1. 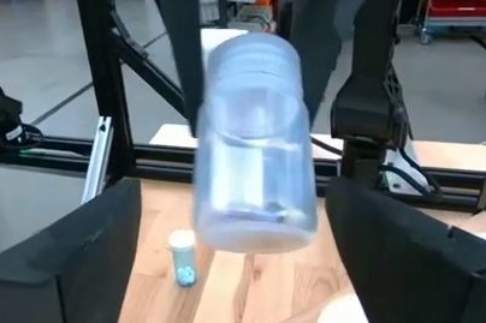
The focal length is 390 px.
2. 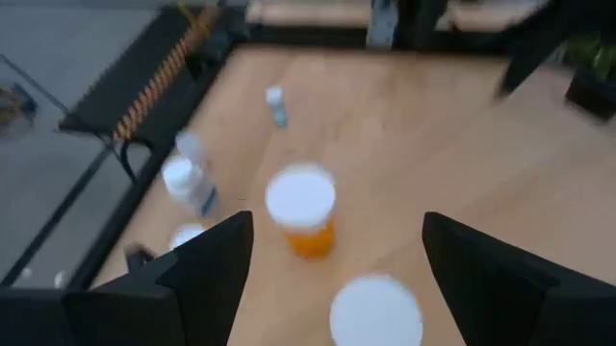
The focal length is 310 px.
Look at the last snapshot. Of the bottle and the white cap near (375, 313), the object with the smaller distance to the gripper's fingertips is the white cap.
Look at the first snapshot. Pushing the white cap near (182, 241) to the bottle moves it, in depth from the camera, closer
